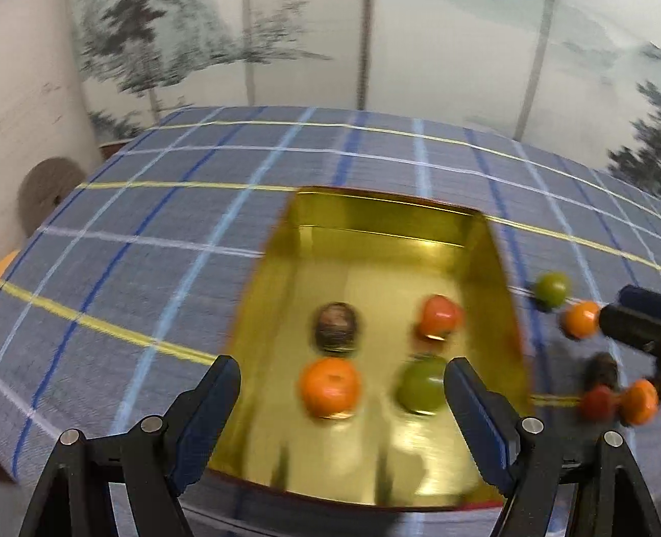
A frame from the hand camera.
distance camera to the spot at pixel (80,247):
29.1 cm.
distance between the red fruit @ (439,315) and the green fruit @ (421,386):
5.7 cm.
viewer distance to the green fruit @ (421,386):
16.9 cm.
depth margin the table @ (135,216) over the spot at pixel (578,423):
16.4 cm.
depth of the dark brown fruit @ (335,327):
20.5 cm.
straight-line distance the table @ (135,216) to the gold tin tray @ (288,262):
21.9 cm.
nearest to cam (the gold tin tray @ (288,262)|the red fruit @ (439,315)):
The red fruit.
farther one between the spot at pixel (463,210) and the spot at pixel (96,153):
The spot at pixel (96,153).
